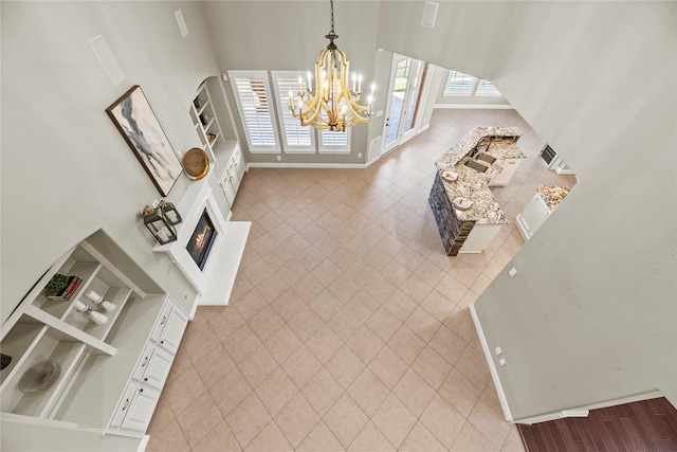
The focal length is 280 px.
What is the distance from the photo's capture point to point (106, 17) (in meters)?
2.98

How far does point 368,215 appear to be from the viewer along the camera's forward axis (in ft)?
20.9

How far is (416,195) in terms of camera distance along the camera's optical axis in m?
6.84

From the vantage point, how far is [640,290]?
207cm

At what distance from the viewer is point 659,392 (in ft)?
6.47

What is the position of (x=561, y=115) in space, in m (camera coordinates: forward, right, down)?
(2.84, 2.27, -1.12)

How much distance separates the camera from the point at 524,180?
7312 mm

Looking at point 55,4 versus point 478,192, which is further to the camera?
point 478,192

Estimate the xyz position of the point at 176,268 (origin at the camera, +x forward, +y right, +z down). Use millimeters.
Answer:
(4277, -2498, 651)

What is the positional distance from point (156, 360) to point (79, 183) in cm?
247

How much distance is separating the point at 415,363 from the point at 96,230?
4.42 metres

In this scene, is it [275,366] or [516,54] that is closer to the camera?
[516,54]

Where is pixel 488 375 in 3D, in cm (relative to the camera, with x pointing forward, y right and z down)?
(416, 224, 223)

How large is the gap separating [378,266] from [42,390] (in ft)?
15.2

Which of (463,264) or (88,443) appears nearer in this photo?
(88,443)

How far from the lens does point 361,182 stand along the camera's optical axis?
7.14 metres

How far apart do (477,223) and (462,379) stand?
256cm

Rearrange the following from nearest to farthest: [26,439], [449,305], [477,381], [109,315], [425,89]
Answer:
1. [26,439]
2. [109,315]
3. [477,381]
4. [449,305]
5. [425,89]

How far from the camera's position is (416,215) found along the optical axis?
6.38 meters

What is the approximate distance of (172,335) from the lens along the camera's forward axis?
4.16 meters

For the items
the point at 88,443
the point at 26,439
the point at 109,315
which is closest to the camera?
the point at 26,439

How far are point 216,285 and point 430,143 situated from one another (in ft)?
23.1

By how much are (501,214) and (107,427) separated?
6.31 m
